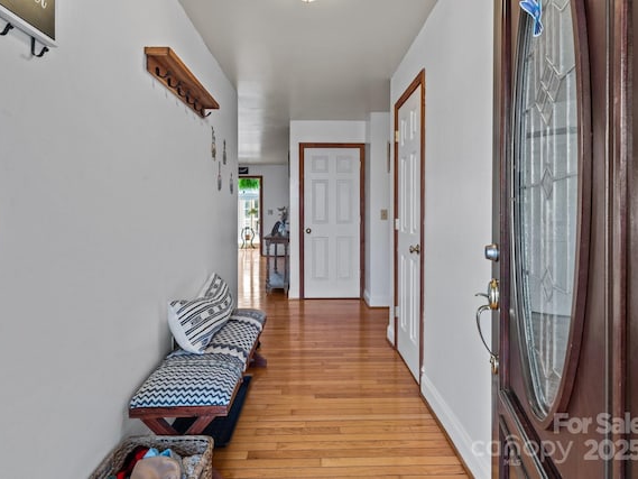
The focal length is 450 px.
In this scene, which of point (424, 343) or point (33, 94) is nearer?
point (33, 94)

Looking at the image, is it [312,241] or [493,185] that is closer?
[493,185]

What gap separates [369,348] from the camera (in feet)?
12.9

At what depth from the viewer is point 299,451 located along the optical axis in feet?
7.22

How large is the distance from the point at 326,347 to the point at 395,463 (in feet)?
6.11

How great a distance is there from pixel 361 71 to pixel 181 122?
1.88m

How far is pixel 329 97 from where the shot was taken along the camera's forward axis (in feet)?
15.3

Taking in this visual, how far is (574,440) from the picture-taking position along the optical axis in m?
0.62

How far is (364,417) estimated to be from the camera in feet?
8.44

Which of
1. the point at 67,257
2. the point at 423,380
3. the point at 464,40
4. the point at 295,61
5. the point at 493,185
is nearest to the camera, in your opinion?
the point at 493,185

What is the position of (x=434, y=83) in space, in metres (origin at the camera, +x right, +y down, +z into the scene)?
(0.68, -0.92, 2.67)

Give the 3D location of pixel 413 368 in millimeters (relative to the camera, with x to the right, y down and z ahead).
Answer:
(672, 921, 3222)

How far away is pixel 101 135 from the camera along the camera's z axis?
5.18 ft

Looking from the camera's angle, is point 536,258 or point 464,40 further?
point 464,40

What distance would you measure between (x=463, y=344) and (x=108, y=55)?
76.3 inches

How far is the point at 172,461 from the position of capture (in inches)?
59.6

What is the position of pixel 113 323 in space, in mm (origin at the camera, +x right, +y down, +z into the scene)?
(-773, 317, 1679)

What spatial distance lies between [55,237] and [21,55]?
1.60 feet

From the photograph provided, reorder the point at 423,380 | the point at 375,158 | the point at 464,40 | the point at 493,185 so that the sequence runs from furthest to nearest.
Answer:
the point at 375,158 → the point at 423,380 → the point at 464,40 → the point at 493,185

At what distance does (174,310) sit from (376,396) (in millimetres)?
1426

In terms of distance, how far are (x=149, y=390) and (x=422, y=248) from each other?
6.13ft

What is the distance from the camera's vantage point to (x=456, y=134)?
2259 millimetres

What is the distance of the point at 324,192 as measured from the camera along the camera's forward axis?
608 centimetres
